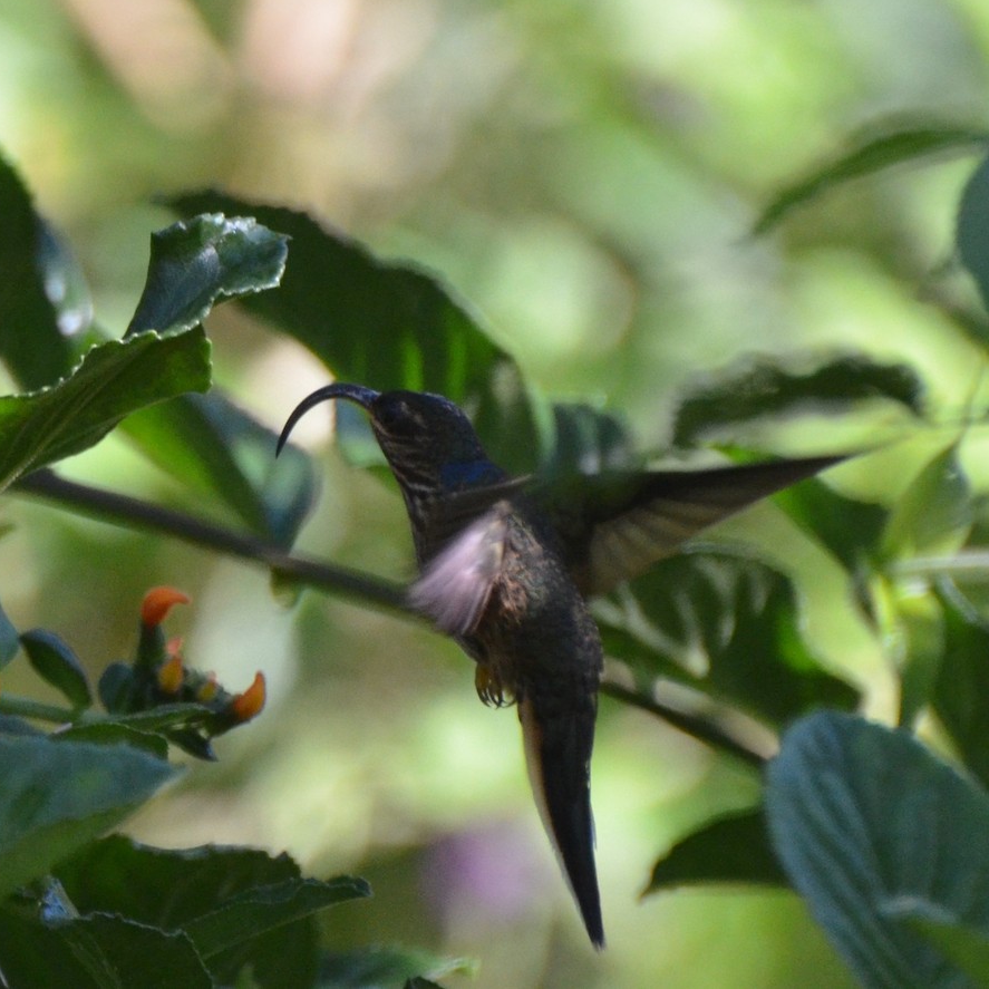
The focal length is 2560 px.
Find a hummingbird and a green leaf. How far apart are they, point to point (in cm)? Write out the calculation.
Hummingbird: at (535, 580), depth ≈ 52.7 cm
Green leaf: at (387, 326), depth ≈ 53.0 cm
Gap in the image plane ≈ 6.1 cm
Depth gap = 53.0 - 52.7 = 0.3 cm
Distance = sqrt(gap in the image plane^2 + depth gap^2) = sqrt(6.1^2 + 0.3^2) = 6.1 cm
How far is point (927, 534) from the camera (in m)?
0.509
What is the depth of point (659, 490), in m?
0.515
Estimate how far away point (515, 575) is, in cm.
53.0
